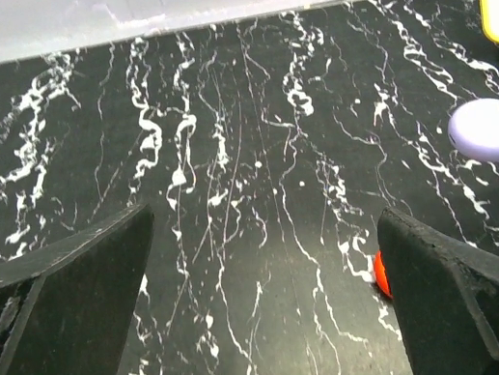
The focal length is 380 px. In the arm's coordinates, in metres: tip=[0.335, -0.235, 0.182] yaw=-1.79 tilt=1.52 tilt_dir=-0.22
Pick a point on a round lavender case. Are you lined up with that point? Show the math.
Round lavender case: pixel (485, 134)
Going straight down, the gripper lands at: (277, 328)
Error right in the image ≈ 0.142 m
Error up in the image ≈ 0.093 m
Image right, in the arm's axes = (cos(yaw), sin(yaw)) = (cos(-1.79), sin(-1.79)) = (-0.217, -0.976)
Image up, in the arm's axes = (-sin(yaw), cos(yaw)) = (0.976, -0.217)
Move = error right * image right + error up * image up = 0.142 * (-0.217, -0.976) + 0.093 * (0.976, -0.217) = (0.060, -0.159) m
New position = tip + move = (0.335, -0.235) + (0.060, -0.159) = (0.395, -0.394) m
Length of the move = sqrt(0.060^2 + (-0.159)^2) = 0.170 m
Lined up (within 0.02 m)? 0.170 >= 0.02, so no
